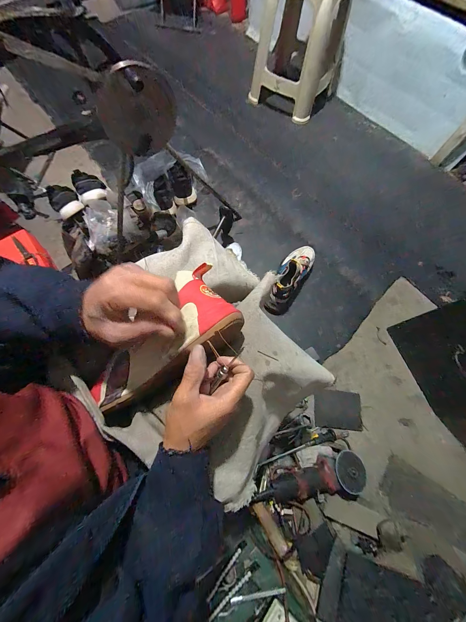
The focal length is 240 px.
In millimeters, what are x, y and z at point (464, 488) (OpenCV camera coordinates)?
(638, 488, 651)

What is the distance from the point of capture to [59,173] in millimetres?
904

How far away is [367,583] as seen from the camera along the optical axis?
0.548 metres

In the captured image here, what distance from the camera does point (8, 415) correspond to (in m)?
0.225

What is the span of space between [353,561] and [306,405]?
0.365m

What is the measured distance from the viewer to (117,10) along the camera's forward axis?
116.1 centimetres

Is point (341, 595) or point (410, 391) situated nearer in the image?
point (341, 595)

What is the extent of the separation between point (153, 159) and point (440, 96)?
1.074 meters

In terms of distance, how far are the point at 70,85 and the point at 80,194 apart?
38.9 centimetres

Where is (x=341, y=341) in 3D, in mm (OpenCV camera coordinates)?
(366, 103, 796)

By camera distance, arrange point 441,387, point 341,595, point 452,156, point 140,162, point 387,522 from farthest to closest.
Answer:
1. point 452,156
2. point 140,162
3. point 441,387
4. point 387,522
5. point 341,595

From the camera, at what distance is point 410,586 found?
524mm

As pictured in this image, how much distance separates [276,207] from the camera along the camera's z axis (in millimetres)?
939

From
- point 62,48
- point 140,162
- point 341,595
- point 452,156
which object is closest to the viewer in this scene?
point 62,48

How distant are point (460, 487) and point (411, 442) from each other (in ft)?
0.471

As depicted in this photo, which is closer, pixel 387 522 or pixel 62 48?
pixel 62 48

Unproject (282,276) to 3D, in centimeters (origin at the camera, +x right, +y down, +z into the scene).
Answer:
(15.6, -10.8, 74.9)

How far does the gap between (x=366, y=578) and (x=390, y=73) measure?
163.5 cm

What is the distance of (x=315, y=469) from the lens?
633mm

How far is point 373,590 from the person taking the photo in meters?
0.537

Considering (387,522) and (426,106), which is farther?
(426,106)

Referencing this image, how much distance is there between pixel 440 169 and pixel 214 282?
1169 mm

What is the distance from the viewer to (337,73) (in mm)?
1021
